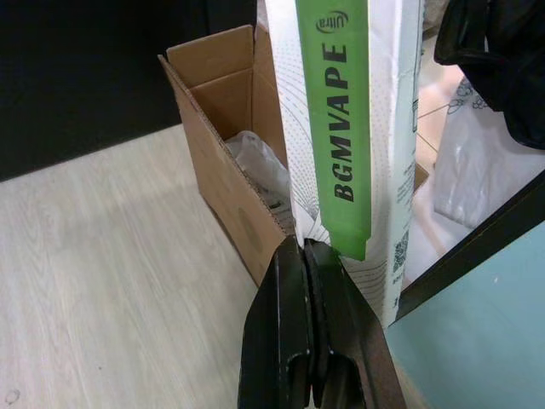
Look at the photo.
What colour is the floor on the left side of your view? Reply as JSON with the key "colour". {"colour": "light beige"}
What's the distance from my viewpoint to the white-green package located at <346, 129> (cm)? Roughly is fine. 8 cm
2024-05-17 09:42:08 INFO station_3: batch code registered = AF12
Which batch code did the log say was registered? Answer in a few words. Batch code AF12
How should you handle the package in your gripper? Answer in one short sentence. Hold it firmly enough not to drop it, but gently enough not to crush it.
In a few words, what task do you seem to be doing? Moving a slim package with the gripper
